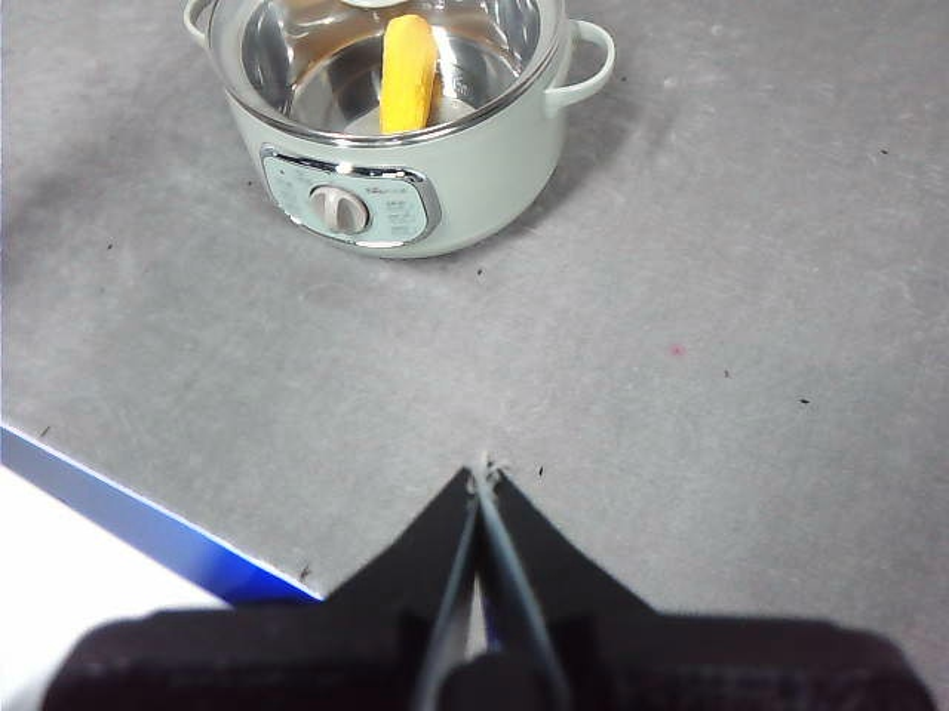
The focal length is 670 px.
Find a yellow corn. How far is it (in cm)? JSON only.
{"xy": [409, 52], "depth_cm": 49.9}
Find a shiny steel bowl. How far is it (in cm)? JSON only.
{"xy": [298, 59], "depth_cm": 52.8}
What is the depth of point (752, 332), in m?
0.479
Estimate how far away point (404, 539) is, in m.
0.097
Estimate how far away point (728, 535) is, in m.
0.417
